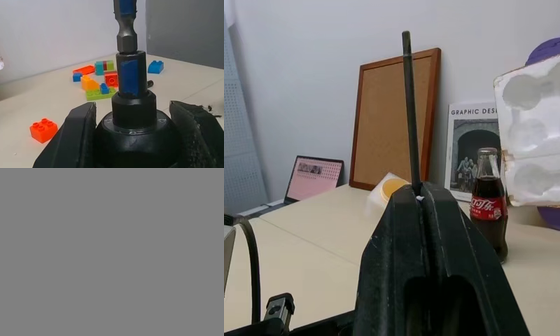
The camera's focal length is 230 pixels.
The camera sees the spot at pixel (71, 120) at a depth of 7.9 cm.
From the lens, the spot at pixel (124, 58) is about 7.9 cm away.
The actual distance between the spot at pixel (130, 146) and the spot at pixel (99, 65) is close to 56.3 cm.
